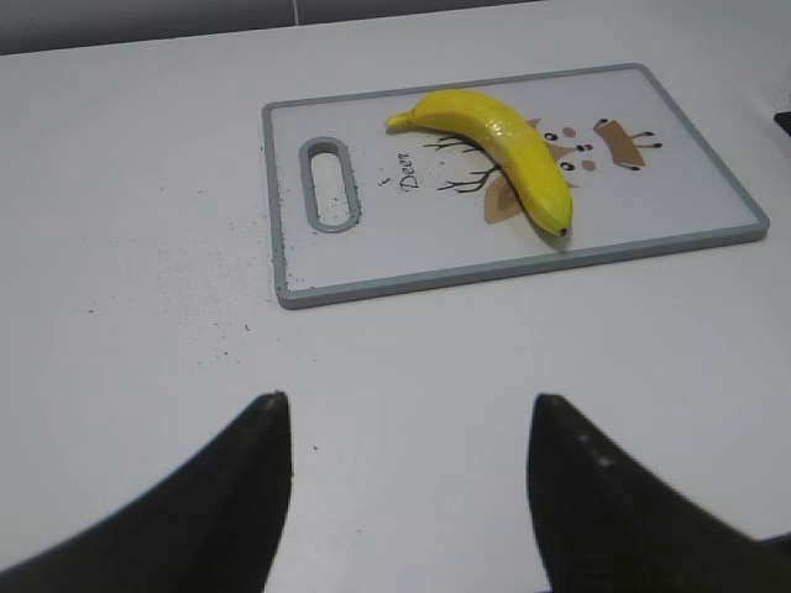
The forward offset of the banana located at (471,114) from the gripper's fingertips along the gripper's pointing direction is 0.40 m.
Measured at the fingertips, my distance to the cutting board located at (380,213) is 0.35 m.
Lining the jaws up with the banana requires a translation of 0.05 m to the right and 0.03 m up.
